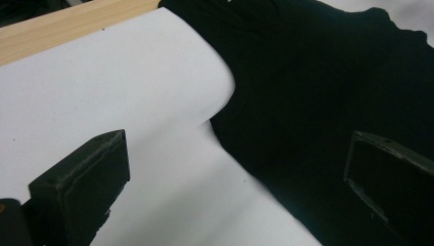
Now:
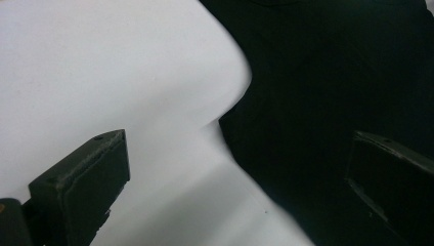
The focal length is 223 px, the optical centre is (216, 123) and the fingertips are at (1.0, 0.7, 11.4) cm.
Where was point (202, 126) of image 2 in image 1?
[197, 125]
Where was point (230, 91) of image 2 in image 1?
[220, 98]
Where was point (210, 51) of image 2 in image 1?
[204, 70]
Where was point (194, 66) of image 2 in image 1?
[192, 81]
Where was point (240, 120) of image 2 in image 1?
[226, 119]
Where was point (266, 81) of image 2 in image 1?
[246, 89]
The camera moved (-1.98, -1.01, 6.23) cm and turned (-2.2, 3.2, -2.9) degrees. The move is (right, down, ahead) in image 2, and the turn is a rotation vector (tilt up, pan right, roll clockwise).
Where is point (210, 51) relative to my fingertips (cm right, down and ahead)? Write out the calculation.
Match in image 1: (204, 70)
Lens distortion: small
Corrected for the turn = (204, 70) rotated by (2.2, -3.2, 2.9) degrees = (194, 60)
Shift in x = 194 − 210 = -16 px
Pixels from centre = 194 − 216 = -22 px
Depth = (focal length × move right − pixels from centre × move ahead) ÷ shift = (223 × (-1.98) − (-22) × 6.23) ÷ (-16) = (-441.54 − (-137.06)) ÷ (-16) = -304.48 ÷ (-16) = 19.0 cm
Right of the camera = (x − centre x) × depth ÷ focal length = (210 − 216) × 19.0 ÷ 223 = -0.5 cm
Down from the camera = (y − centre y) × depth ÷ focal length = (51 − 123) × 19.0 ÷ 223 = -6.1 cm
Offset = (right, down, depth) − fingertips = (-0.5, -6.1, 19.0) − (1.0, 0.7, 11.4) = (-1.5, -6.8, 7.6) cm
If I closed now, would that point be between the fingertips? no
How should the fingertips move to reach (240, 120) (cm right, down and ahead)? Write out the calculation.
Match in image 1: (226, 119)
Lens distortion: small
Corrected for the turn = (226, 119) rotated by (2.2, -3.2, 2.9) degrees = (214, 111)
Shift in x = 214 − 240 = -26 px
Pixels from centre = 214 − 216 = -2 px
Depth = (focal length × move right − pixels from centre × move ahead) ÷ shift = (223 × (-1.98) − (-2) × 6.23) ÷ (-26) = (-441.54 − (-12.46)) ÷ (-26) = -429.08 ÷ (-26) = 16.5 cm
Right of the camera = (x − centre x) × depth ÷ focal length = (240 − 216) × 16.5 ÷ 223 = 1.8 cm
Down from the camera = (y − centre y) × depth ÷ focal length = (120 − 123) × 16.5 ÷ 223 = -0.2 cm
Offset = (right, down, depth) − fingertips = (1.8, -0.2, 16.5) − (1.0, 0.7, 11.4) = (0.8, -0.9, 5.1) cm
If I closed now, would that point be between the fingertips? no
